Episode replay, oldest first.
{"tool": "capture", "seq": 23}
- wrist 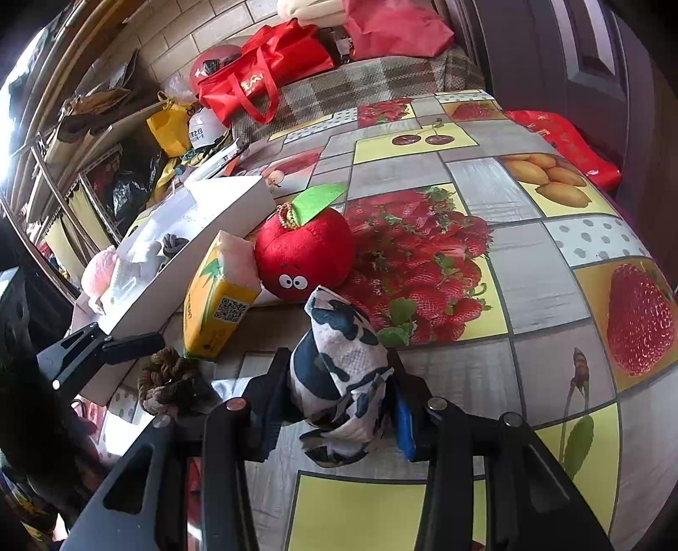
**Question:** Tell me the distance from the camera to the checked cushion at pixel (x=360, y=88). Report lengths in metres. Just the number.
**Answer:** 0.524

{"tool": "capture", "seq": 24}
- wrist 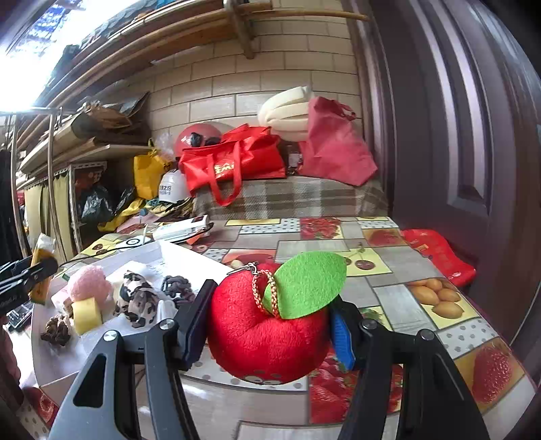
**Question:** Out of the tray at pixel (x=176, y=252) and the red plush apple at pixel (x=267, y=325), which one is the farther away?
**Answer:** tray

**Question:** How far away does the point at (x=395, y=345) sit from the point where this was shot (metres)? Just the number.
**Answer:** 0.061

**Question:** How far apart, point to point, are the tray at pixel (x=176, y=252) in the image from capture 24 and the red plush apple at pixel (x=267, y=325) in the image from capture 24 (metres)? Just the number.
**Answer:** 0.319

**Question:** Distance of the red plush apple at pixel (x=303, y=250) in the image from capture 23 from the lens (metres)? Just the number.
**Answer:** 0.141

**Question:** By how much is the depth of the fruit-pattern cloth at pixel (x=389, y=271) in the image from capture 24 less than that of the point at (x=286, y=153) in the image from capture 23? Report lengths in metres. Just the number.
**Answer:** 0.108

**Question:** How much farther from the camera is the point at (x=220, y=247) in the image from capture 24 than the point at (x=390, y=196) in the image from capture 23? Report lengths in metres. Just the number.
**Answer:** 0.247

